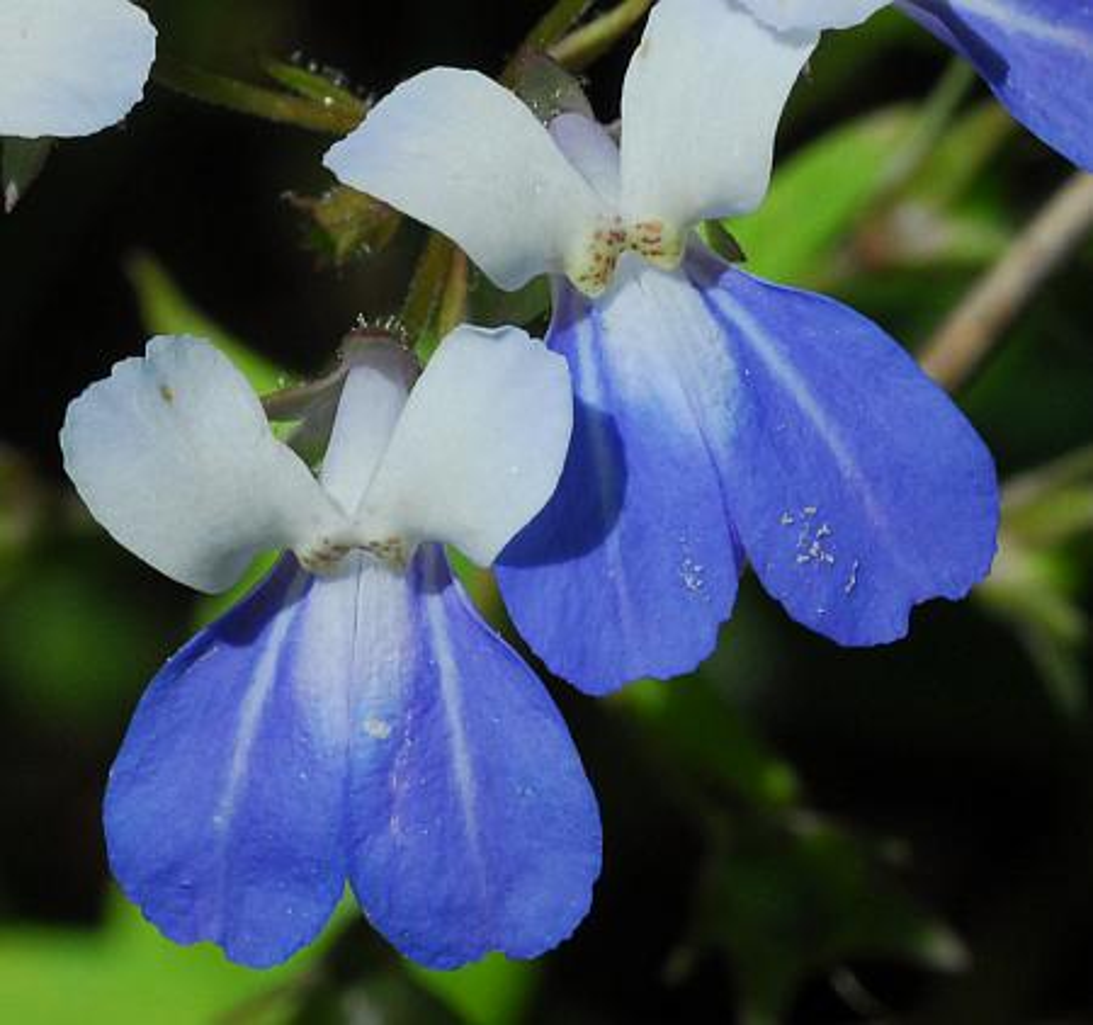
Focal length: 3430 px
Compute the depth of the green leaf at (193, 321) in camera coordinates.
around 11.7cm

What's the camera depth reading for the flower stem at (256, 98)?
around 9.1cm

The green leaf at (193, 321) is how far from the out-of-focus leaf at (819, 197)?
around 2.3cm

